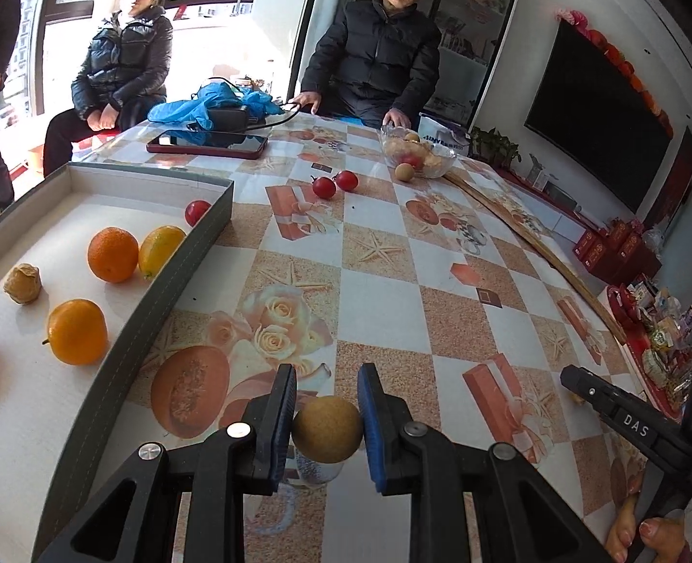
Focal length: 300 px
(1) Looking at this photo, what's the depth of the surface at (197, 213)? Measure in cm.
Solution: 20.1 centimetres
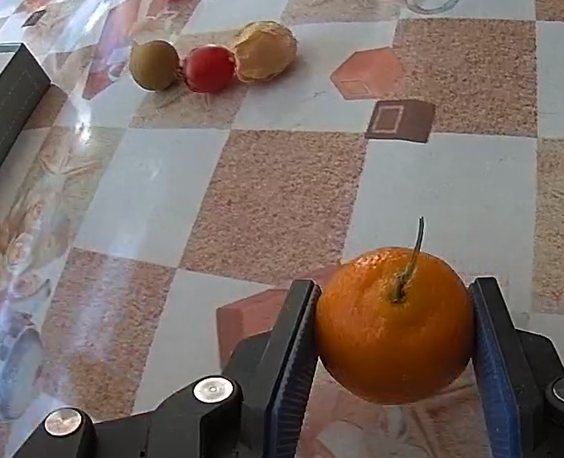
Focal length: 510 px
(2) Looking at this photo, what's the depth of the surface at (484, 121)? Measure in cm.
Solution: 17.5 centimetres
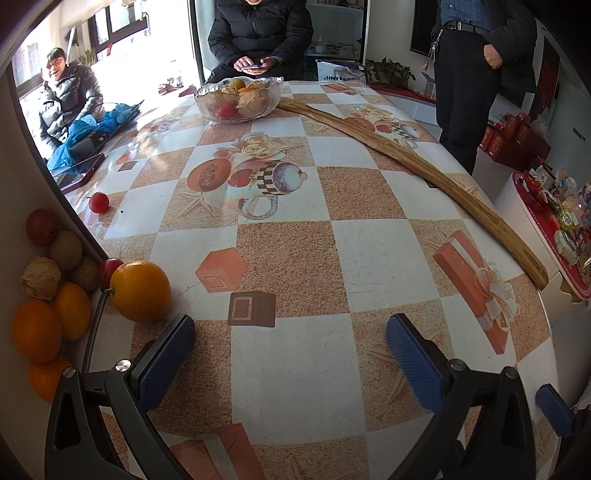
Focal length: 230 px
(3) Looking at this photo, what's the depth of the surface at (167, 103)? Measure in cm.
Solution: 38.3 centimetres
